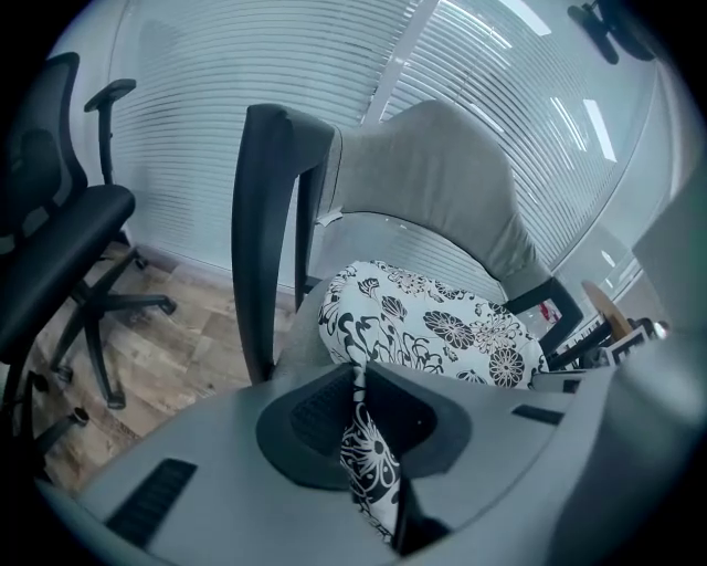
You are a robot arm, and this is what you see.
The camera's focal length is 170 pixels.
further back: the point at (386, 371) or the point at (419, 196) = point at (419, 196)
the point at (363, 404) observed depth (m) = 0.10
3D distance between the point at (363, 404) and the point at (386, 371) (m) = 0.03
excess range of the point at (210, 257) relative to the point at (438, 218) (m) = 0.25
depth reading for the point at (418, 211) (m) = 0.32
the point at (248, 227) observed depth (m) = 0.07
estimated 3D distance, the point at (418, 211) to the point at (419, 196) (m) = 0.03
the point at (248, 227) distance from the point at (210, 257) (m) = 0.77
